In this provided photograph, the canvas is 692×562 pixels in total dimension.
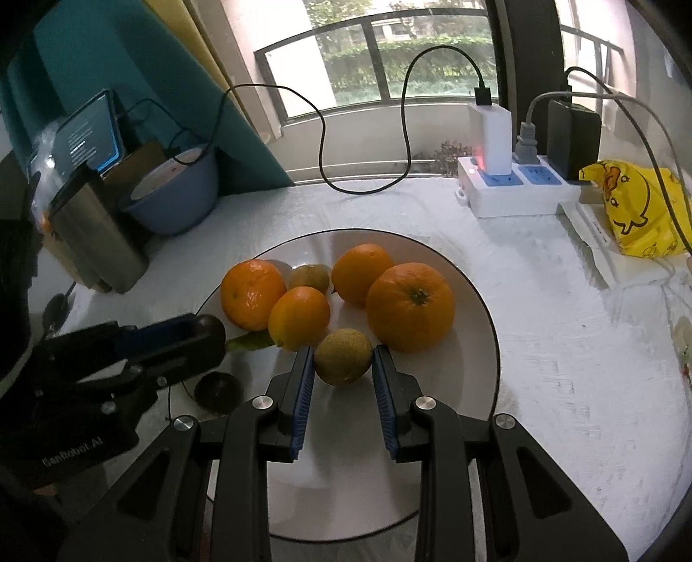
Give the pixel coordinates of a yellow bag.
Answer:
(636, 212)

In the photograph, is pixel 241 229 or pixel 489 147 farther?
pixel 241 229

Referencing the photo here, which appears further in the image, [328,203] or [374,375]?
[328,203]

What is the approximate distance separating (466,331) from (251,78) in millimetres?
1906

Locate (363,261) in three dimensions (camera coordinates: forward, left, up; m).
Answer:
(0.143, -0.011, 0.011)

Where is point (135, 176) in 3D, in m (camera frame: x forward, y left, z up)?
(0.297, 0.324, 0.165)

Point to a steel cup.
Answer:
[97, 234]

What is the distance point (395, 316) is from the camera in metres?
0.112

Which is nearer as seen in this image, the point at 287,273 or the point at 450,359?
the point at 450,359

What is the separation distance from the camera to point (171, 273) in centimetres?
25.4

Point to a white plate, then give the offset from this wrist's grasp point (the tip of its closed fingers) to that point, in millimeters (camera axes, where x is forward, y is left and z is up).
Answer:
(476, 311), offset (-17, -61, 23)

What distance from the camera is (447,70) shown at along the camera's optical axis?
1.158 metres

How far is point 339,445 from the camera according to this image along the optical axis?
109 millimetres

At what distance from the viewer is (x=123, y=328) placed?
122mm

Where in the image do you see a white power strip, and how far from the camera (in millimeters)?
[510, 190], 170 millimeters

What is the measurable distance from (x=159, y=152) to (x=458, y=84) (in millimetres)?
1690

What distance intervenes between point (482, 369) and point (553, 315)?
7.3cm

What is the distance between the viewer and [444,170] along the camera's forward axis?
134.6cm

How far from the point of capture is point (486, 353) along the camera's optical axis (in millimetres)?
99

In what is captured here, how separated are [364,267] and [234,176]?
0.262 meters

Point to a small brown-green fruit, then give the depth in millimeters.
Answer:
(343,362), 110 millimeters

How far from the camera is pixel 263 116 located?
5.060ft
